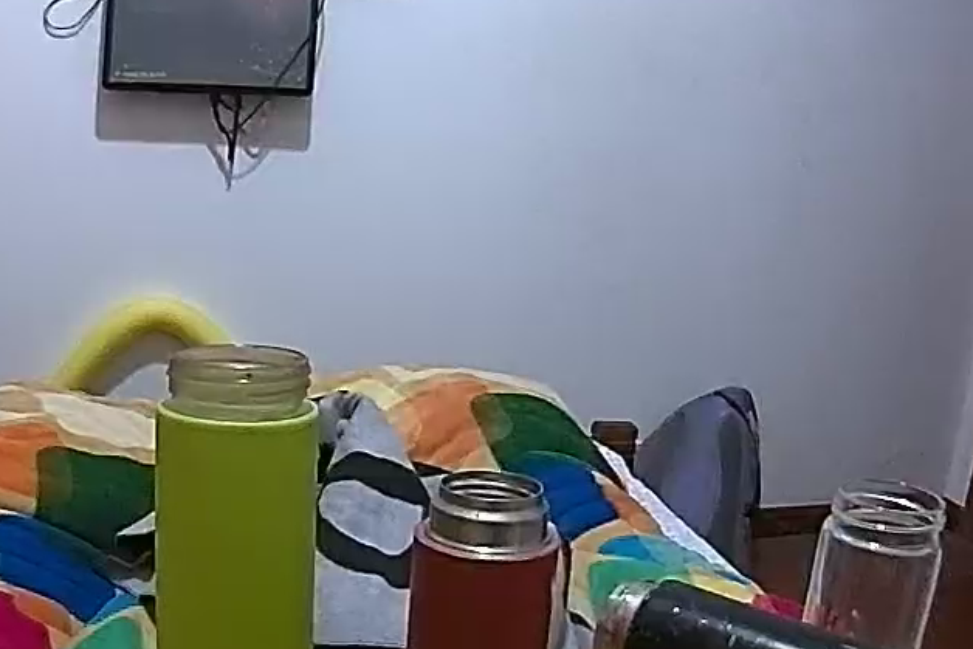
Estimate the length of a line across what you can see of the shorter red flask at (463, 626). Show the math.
Actual span ≈ 6.1 cm
Endpoints: (408, 623), (552, 633)
Span in pixels = √((552 - 408)² + (633 - 623)²) = 144 px
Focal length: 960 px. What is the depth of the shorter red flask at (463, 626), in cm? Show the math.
Depth = focal length × actual span / span in pixels = 960 × 6.1 / 144 = 40.7 cm
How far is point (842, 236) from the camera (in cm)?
211.3
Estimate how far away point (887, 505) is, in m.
0.429
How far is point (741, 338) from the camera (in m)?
2.134
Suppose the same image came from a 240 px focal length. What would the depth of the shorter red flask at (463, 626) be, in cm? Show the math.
Depth = focal length × actual span / span in pixels = 240 × 6.1 / 144 = 10.2 cm
